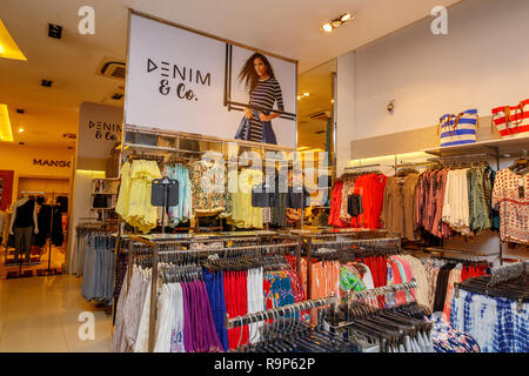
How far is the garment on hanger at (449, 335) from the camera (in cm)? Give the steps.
Edge pixels: (424, 316), (480, 351)
Physical size ≈ 31.4 cm
Size in pixels = √((480 - 424)² + (351 - 316)²) = 66 px
Focal length ≈ 320 px
Depth = focal length · physical size / size in pixels = 320 · 31.4 / 66 = 152.2 cm
